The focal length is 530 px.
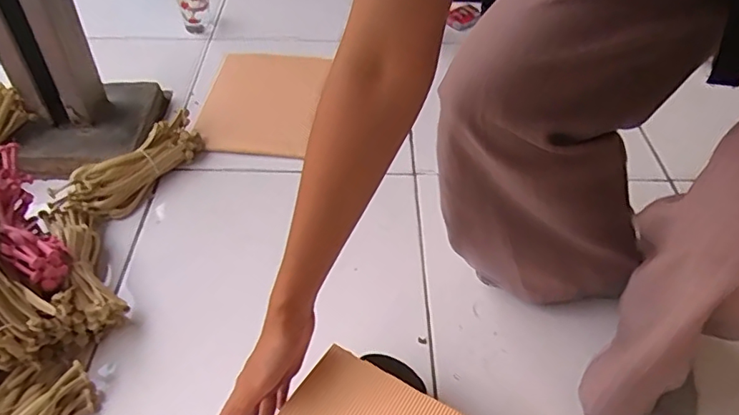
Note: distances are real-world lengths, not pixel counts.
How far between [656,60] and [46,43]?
71.6 centimetres

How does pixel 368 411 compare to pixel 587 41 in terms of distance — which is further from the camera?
pixel 368 411

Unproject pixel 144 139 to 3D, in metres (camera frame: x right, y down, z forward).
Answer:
(-0.336, -0.101, 0.774)

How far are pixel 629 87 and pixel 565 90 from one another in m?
0.064

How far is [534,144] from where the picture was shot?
425 mm

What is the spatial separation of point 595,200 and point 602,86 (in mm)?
126

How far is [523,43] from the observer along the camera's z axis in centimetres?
39.9

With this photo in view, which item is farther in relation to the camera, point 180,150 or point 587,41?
point 180,150

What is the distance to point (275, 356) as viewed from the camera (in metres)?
0.423

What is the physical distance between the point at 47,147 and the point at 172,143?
0.584 feet

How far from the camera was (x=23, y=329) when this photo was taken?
523 millimetres

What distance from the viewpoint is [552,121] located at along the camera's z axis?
0.416 m

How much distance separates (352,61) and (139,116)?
627mm

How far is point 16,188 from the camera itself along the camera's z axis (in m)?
0.651

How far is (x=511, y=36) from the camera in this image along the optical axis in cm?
40.2

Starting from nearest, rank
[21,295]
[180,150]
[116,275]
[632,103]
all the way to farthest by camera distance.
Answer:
[632,103] → [21,295] → [116,275] → [180,150]

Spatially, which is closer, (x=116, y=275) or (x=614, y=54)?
(x=614, y=54)

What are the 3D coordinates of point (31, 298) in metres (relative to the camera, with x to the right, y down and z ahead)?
(-0.360, 0.096, 0.543)

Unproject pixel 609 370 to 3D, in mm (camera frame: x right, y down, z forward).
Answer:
(222, 152, 499)

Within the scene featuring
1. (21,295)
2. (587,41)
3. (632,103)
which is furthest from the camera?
(21,295)

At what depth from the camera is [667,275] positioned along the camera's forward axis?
0.361 meters

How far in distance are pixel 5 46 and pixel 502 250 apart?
0.678m

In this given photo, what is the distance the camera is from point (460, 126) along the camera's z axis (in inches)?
17.27
